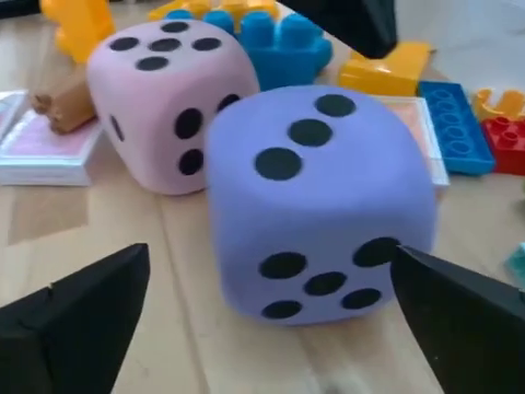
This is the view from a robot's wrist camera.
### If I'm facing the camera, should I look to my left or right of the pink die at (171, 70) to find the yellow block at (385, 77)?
left

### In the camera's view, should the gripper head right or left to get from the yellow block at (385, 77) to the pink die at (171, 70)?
left

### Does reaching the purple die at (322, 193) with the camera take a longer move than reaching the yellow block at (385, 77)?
no

